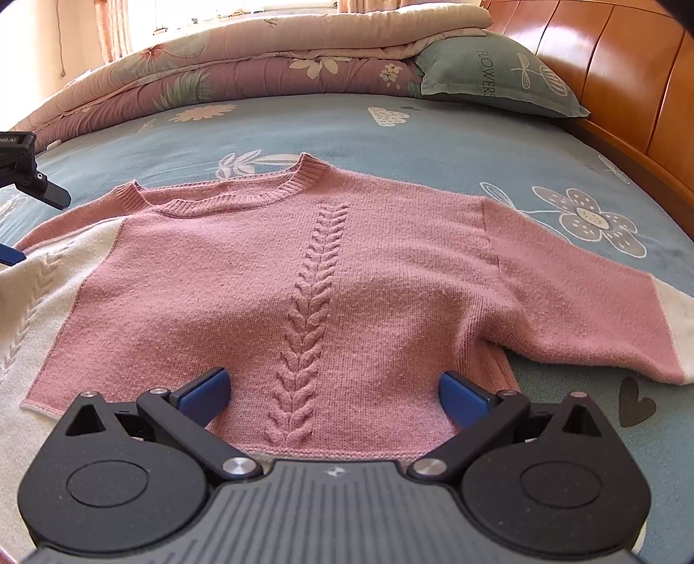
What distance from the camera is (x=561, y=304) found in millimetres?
167

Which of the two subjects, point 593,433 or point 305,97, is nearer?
point 593,433

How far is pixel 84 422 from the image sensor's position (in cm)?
6.6

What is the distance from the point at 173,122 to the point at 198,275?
0.551 metres

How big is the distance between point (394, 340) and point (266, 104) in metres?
0.634

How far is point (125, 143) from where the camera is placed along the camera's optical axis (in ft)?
1.542

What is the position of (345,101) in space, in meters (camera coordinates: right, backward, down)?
(0.021, -0.589, -0.413)

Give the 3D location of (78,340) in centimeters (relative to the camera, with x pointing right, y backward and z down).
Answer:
(-16.6, -15.9, 2.8)

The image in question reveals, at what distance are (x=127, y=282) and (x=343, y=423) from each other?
177 millimetres

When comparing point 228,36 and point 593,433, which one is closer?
point 593,433

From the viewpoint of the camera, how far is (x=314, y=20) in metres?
0.576

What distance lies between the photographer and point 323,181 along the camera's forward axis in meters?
0.284

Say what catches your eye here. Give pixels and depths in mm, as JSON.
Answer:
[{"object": "pillow", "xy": [499, 83], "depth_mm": 532}, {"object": "blue bedsheet", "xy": [391, 135], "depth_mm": 413}, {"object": "sweater", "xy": [269, 269], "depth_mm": 196}]

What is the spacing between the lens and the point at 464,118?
0.523 meters

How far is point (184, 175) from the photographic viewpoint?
0.338 m

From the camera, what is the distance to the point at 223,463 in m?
0.057

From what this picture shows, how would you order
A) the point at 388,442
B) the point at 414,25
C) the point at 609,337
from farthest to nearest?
the point at 414,25
the point at 609,337
the point at 388,442

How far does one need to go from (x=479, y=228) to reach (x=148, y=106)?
0.887m
